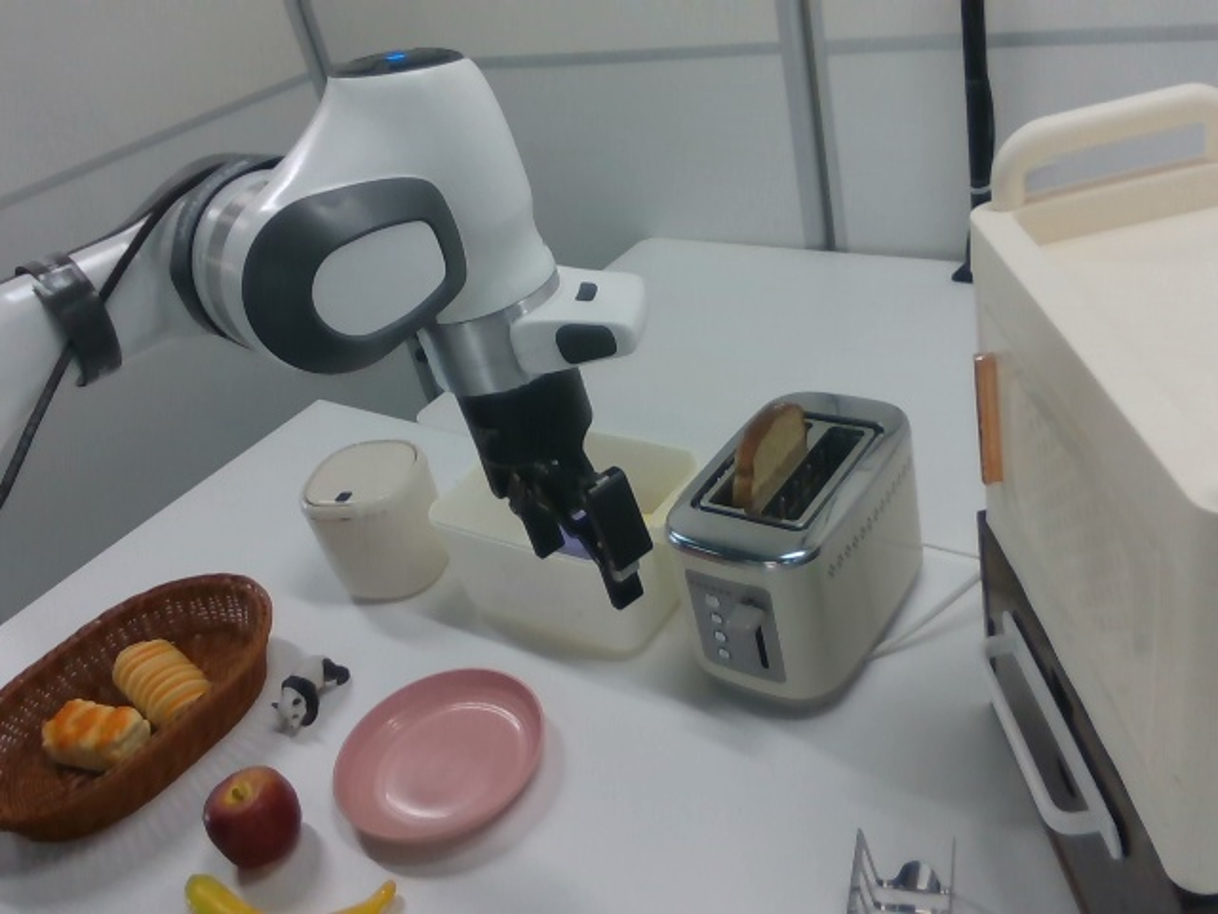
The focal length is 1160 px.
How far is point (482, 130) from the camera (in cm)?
58.4
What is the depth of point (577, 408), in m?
0.68
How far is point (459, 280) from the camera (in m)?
0.59
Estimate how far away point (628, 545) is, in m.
0.69
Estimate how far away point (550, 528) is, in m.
0.79
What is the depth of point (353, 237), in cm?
54.1
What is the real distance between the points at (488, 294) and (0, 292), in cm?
24.0
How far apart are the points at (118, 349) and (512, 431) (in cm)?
21.5
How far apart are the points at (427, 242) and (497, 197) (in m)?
0.05
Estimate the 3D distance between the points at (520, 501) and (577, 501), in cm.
6.8
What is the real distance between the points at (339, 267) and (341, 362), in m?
0.05
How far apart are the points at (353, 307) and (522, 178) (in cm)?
12.5
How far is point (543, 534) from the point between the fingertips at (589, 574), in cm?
4.7
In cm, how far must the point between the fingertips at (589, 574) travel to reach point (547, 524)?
4.9
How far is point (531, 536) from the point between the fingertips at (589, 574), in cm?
4.9
